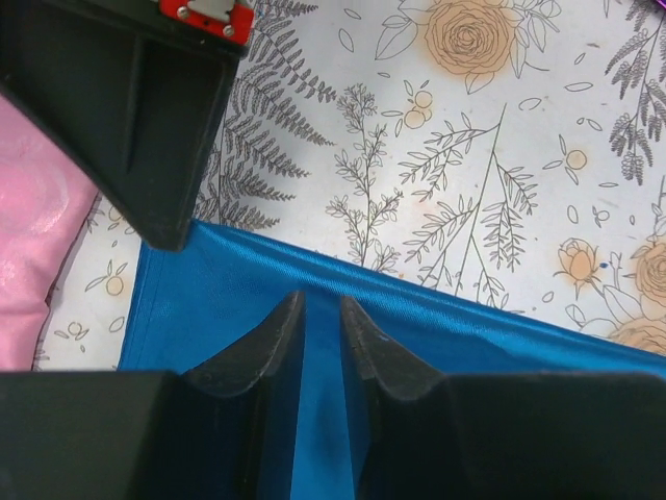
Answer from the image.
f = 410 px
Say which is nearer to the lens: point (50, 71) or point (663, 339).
point (50, 71)
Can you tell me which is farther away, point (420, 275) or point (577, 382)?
point (420, 275)
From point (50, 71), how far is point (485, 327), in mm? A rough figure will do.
approx. 175 mm
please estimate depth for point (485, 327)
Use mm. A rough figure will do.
approx. 172 mm
